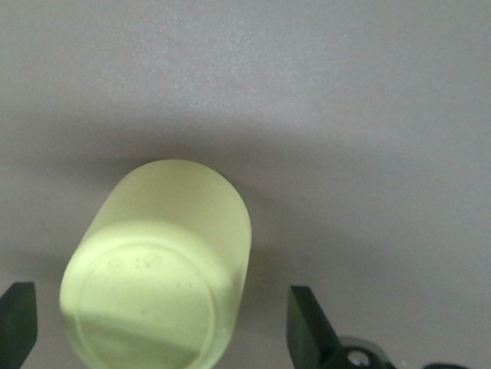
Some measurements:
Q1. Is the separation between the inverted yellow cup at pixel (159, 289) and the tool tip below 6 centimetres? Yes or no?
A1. yes

